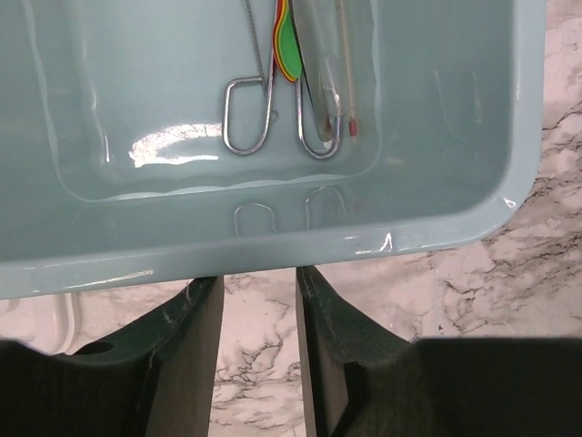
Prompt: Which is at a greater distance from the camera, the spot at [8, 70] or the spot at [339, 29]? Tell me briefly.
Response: Looks like the spot at [339, 29].

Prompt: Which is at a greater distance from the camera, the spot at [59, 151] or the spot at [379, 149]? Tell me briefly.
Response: Looks like the spot at [379, 149].

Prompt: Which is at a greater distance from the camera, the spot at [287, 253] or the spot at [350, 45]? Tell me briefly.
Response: Looks like the spot at [350, 45].

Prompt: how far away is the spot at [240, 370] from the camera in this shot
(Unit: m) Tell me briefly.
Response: 0.285 m or so.

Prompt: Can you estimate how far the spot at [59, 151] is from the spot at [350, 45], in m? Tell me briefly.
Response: About 0.185 m apart.

